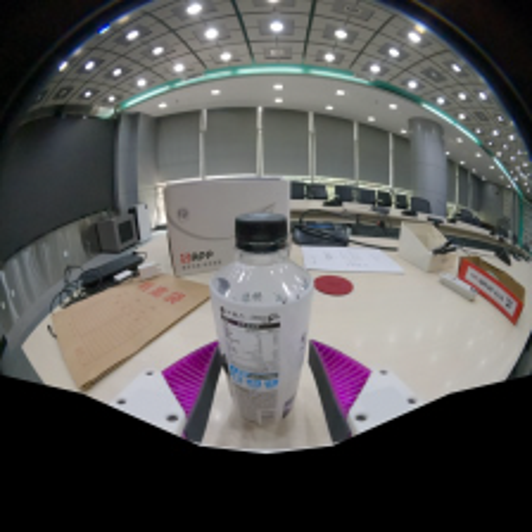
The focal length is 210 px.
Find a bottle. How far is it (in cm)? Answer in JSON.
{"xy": [262, 300], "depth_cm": 10.7}
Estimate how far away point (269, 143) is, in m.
4.601
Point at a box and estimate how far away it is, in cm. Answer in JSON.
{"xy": [200, 214], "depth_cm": 44.7}
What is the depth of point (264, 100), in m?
3.735
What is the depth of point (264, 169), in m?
4.838
